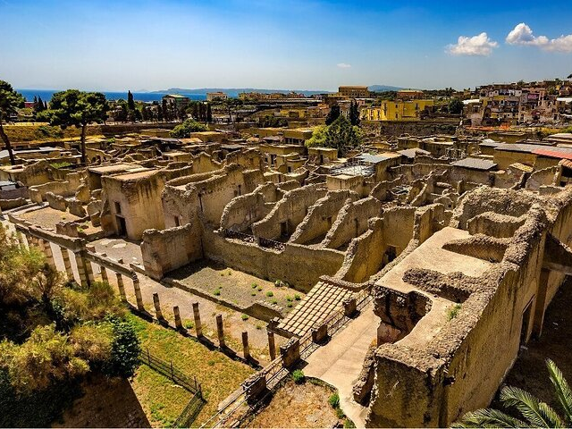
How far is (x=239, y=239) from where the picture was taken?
2494 cm

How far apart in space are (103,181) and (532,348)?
29.7 metres

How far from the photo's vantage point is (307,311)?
715 inches

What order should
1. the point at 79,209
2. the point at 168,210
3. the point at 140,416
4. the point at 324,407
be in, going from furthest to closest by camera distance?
the point at 79,209, the point at 168,210, the point at 140,416, the point at 324,407

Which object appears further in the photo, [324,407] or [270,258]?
[270,258]

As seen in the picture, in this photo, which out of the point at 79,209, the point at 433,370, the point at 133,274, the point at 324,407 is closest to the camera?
the point at 433,370

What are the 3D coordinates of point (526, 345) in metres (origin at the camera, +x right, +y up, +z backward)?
(9.04, -4.92, -14.73)

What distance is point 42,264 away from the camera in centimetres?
1754

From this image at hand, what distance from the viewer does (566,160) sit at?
96.0 feet

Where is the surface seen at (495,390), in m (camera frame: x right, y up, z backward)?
(6.61, -5.54, -12.38)

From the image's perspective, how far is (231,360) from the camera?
17.0m

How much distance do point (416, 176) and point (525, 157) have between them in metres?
9.57

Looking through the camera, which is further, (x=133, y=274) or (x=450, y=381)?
(x=133, y=274)

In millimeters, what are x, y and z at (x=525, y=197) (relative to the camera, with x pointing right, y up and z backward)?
(10658, 734, -17430)

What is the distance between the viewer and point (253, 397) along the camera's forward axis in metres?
12.3

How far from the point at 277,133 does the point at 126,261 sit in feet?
180

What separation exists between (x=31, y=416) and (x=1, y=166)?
149ft

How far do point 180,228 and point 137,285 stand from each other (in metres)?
5.03

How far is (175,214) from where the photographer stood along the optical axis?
27.3 meters

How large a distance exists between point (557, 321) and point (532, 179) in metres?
18.1

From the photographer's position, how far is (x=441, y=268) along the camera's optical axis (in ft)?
44.7

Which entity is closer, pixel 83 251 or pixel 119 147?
pixel 83 251

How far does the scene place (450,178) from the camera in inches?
1380
